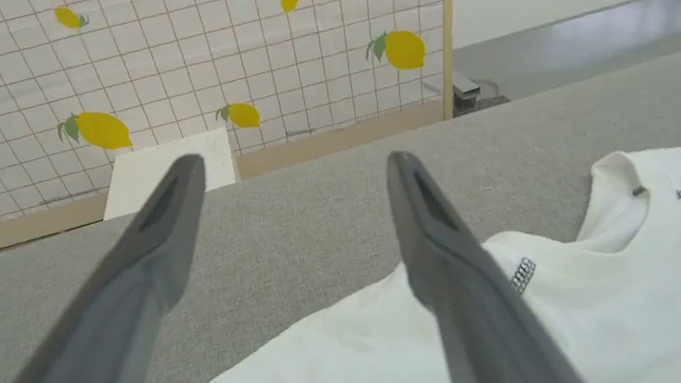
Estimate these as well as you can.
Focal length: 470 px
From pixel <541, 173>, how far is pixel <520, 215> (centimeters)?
~5.1 cm

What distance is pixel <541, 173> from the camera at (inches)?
~13.9 in

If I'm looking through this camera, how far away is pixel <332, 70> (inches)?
~34.6 in

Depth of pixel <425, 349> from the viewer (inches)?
~9.9 in

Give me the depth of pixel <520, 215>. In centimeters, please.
~32.2 cm

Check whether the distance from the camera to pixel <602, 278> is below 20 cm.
No

